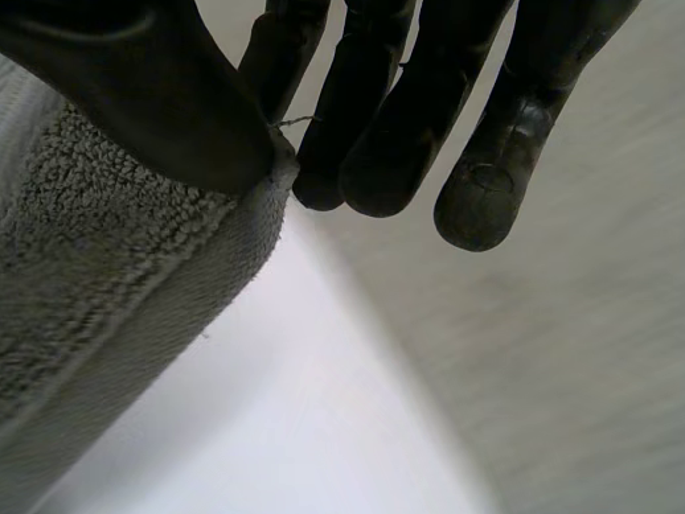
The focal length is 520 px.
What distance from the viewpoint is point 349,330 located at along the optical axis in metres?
0.630

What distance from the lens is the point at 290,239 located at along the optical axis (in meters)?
0.625

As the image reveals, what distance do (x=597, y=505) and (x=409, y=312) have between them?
0.961ft

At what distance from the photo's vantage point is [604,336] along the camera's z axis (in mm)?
551

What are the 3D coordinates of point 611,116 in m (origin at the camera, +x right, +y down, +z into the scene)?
(0.256, -0.134, 0.509)

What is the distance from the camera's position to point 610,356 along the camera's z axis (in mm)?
553

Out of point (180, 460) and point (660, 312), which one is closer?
point (180, 460)

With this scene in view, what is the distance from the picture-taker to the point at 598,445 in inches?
22.77

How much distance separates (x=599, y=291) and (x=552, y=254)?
0.192 ft

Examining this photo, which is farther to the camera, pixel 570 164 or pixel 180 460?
pixel 570 164

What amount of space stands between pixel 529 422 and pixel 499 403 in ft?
0.121

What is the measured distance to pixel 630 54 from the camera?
0.493 meters

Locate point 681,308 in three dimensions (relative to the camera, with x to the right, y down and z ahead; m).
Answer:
(0.327, 0.050, 0.522)

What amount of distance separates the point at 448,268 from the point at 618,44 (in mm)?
272

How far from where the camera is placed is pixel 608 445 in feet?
1.886

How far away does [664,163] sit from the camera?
502 millimetres

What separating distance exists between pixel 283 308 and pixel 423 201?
196mm

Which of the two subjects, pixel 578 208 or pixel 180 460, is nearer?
pixel 180 460

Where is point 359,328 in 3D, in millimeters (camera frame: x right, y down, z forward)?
(20, 88, 648)

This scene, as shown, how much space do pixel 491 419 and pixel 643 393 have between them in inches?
6.21

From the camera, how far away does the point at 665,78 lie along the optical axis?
488 mm
